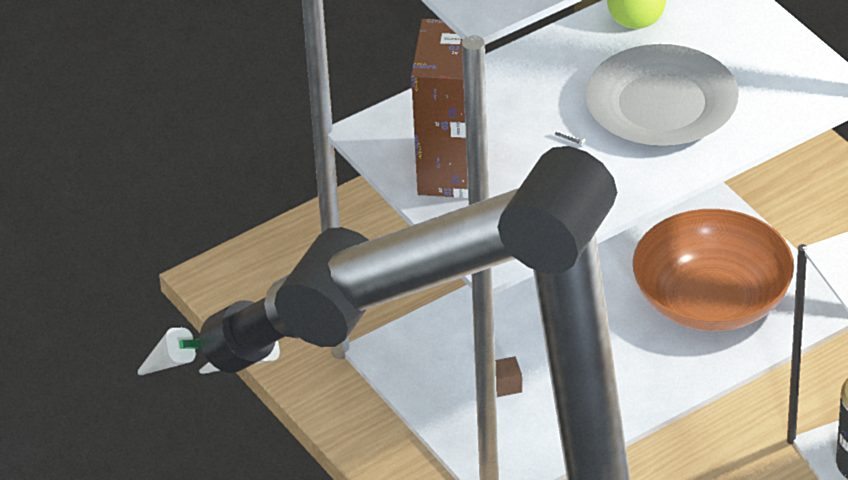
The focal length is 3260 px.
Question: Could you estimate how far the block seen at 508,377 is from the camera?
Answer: 11.4 feet.

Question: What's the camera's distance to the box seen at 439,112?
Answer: 10.4 feet.

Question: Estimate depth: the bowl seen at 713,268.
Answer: 11.8 feet.

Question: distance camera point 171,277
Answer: 12.0 feet.

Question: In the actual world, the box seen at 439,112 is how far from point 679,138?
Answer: 0.9 feet.

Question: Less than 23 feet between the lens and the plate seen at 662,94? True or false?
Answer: True.

